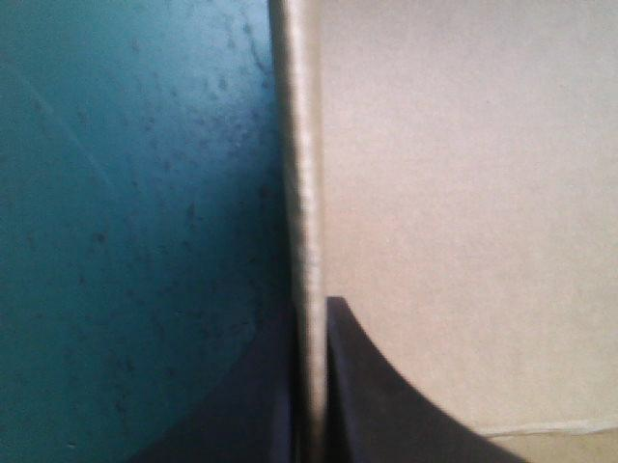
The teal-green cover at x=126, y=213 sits eight inches from the camera.
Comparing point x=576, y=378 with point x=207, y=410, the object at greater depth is point x=576, y=378.
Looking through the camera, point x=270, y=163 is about eight inches away.
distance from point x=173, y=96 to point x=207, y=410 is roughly six inches
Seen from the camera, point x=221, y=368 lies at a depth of nine inches.
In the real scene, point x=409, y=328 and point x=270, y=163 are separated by four inches, point to point.
